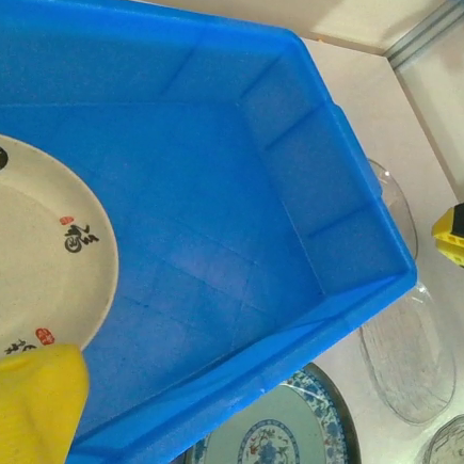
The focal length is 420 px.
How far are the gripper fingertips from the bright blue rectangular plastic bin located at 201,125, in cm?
approx. 31.5 centimetres
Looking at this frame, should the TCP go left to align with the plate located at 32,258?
yep
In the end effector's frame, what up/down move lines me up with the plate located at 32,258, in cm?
6.0 centimetres down
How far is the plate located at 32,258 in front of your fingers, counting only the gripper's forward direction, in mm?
approx. 136 millimetres
